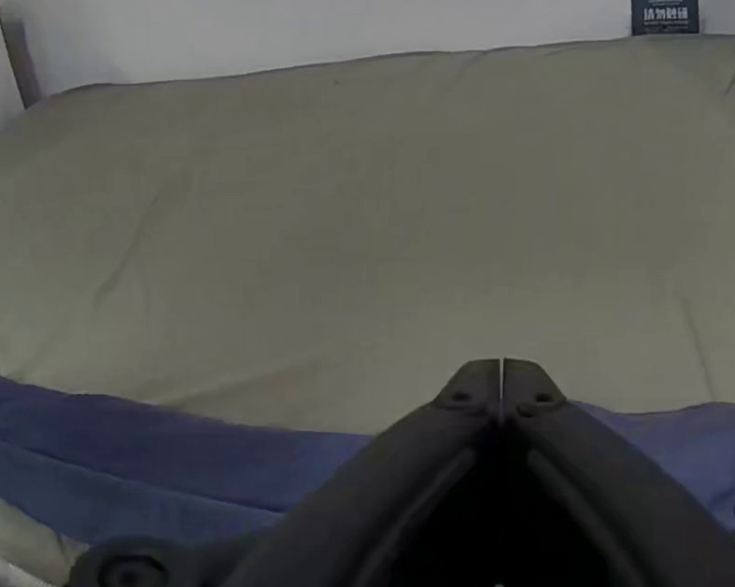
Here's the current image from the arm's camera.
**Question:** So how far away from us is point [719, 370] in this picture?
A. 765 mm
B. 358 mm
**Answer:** B

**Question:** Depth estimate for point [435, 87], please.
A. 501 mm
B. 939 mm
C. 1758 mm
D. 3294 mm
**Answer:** B

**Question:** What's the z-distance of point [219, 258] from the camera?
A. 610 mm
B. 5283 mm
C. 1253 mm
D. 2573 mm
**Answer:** A

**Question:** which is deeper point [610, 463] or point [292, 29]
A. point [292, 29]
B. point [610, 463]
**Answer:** A

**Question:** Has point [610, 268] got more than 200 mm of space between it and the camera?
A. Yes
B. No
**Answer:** A

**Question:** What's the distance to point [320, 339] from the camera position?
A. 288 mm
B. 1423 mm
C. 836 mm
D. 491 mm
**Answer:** D

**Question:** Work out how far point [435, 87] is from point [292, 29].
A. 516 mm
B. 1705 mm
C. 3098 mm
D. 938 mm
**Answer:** A

